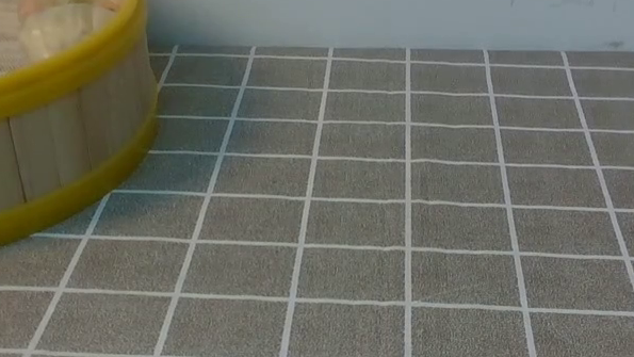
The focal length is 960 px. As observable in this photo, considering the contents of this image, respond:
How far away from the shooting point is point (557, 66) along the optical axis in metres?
0.594

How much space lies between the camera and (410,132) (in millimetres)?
519

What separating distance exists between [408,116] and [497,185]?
8.2cm

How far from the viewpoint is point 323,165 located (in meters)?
0.488

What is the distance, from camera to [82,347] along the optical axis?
1.194 ft

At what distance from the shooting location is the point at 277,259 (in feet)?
1.361

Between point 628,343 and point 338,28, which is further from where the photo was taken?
point 338,28

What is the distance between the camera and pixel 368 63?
598mm

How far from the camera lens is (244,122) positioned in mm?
527

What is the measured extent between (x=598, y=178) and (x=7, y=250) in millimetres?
280

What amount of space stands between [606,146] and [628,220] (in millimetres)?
72

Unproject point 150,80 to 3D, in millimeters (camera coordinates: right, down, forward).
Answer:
(-86, -50, 508)

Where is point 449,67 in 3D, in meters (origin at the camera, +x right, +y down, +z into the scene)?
(0.080, -0.067, 0.593)

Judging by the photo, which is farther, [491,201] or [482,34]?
[482,34]

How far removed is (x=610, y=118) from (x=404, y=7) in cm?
14.4

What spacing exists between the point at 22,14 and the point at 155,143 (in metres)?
0.101

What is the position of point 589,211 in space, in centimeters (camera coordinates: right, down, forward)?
(12.8, 1.5, 45.0)

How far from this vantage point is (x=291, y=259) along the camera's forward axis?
415 millimetres

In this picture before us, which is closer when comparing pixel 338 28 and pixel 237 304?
pixel 237 304

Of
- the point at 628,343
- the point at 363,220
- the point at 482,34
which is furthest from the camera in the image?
the point at 482,34

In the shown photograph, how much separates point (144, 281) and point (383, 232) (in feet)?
0.356

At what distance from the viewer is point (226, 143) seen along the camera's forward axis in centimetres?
50.8

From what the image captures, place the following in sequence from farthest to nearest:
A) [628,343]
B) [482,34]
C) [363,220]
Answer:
1. [482,34]
2. [363,220]
3. [628,343]
